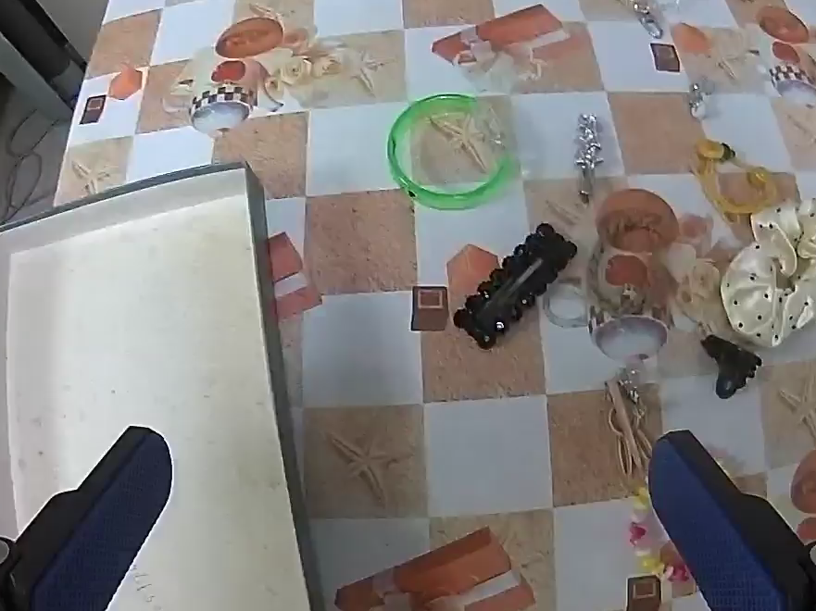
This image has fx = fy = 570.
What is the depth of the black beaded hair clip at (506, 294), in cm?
32.9
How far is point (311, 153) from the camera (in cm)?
35.5
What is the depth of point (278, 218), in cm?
34.2
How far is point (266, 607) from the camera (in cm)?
26.5
